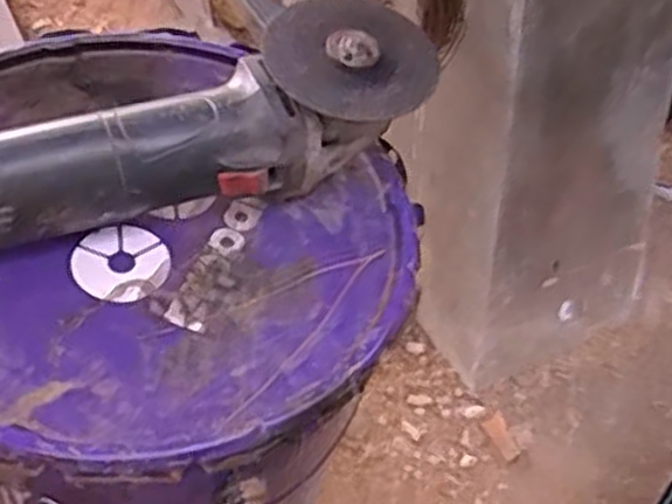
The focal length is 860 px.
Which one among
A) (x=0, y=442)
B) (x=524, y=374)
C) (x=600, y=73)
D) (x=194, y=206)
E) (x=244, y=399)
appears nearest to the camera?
(x=0, y=442)

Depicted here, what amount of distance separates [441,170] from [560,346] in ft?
0.852

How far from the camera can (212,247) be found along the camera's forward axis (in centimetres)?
49.5

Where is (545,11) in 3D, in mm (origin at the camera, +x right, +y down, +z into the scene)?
(147, -170, 595)

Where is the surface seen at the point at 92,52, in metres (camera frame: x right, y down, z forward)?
(-0.149, -0.124, 0.556)

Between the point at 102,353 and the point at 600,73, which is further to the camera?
the point at 600,73

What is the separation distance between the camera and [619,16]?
62.6cm

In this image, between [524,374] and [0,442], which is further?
[524,374]

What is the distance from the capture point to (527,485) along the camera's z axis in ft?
2.624

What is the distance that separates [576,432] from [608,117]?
0.327 m

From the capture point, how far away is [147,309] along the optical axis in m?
0.465

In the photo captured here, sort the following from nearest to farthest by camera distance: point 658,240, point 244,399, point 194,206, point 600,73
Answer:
point 244,399 < point 194,206 < point 600,73 < point 658,240

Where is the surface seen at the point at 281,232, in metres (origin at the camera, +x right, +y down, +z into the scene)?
(-0.031, -0.012, 0.507)

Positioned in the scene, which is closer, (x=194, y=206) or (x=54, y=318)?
(x=54, y=318)

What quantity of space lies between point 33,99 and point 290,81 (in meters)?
0.166

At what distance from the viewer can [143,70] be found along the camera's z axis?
22.06 inches

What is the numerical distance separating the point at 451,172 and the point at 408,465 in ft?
0.908

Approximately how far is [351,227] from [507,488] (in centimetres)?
39.6

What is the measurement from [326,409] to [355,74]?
0.594ft

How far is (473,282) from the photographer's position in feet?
2.581

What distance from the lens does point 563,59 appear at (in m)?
0.628

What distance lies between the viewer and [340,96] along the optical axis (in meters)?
0.466

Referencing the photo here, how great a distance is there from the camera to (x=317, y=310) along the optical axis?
47.5 cm
